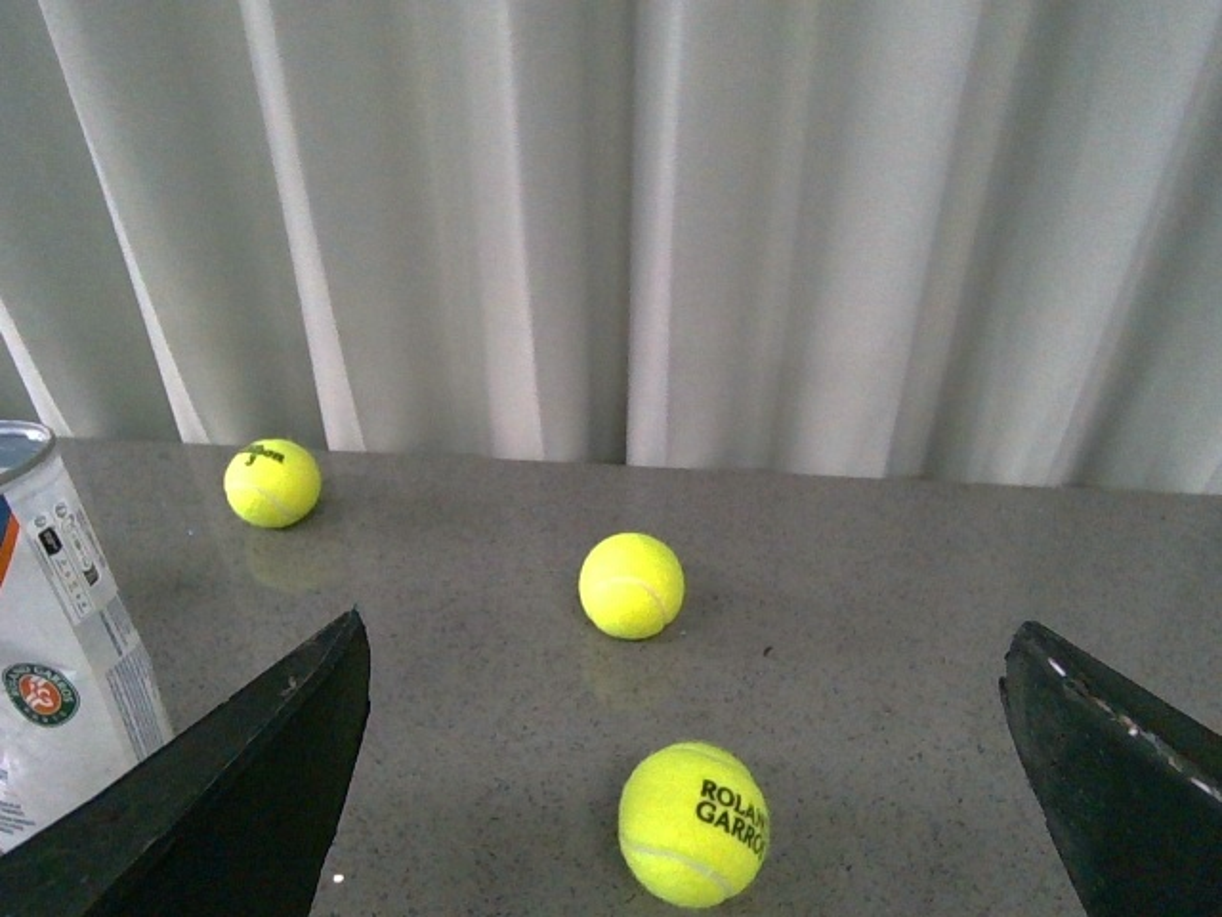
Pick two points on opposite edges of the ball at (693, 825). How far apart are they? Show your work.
Actual span ~ 6.6 cm
Edge pixels: (619, 825), (770, 825)
Span in the image = 770 - 619 = 151 px
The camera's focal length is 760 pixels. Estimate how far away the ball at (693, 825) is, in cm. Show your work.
Distance = focal length * actual span / span in the image = 760 * 6.6 / 151 = 33.2 cm
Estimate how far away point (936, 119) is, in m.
0.517
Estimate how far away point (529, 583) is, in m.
0.545
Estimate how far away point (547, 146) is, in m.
0.554
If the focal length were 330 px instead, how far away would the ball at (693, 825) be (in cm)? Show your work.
Distance = focal length * actual span / span in the image = 330 * 6.6 / 151 = 14.4 cm
